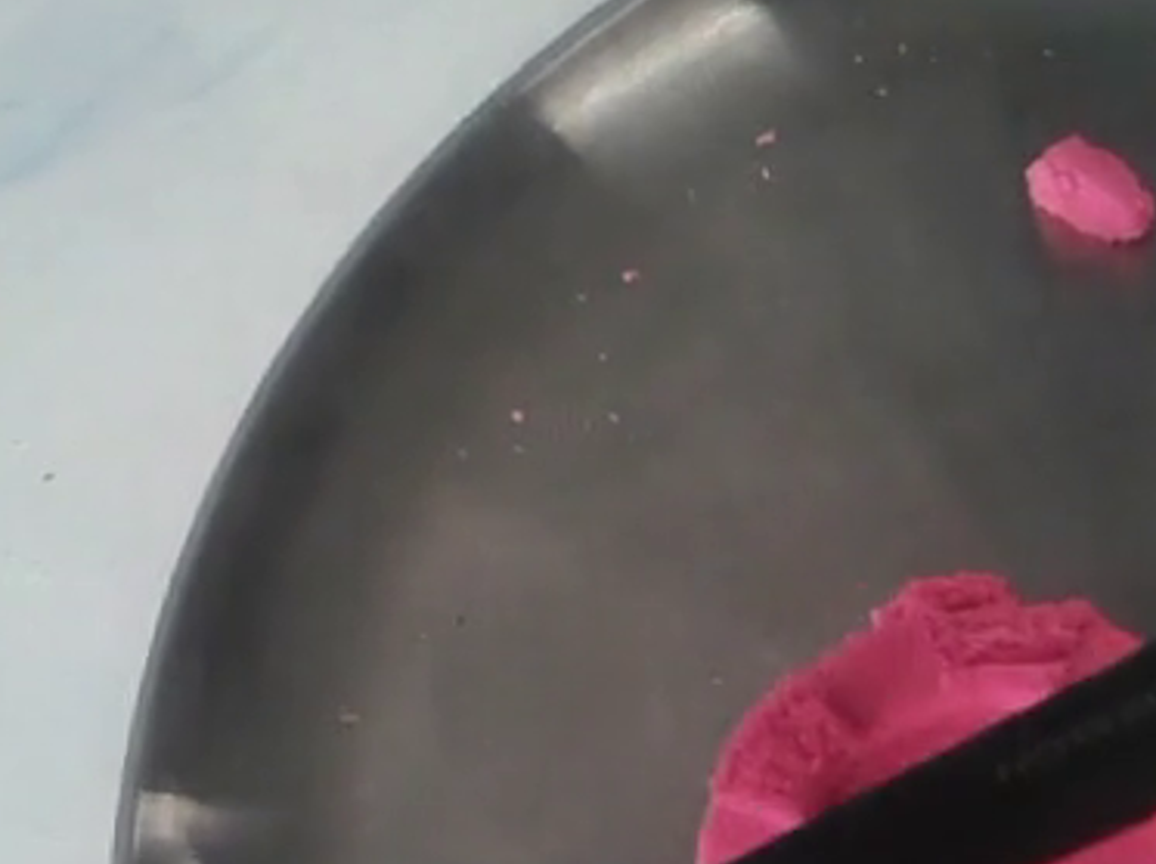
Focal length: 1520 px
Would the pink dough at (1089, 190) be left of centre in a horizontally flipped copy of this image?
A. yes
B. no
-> A. yes
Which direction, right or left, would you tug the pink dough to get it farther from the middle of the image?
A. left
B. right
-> B. right
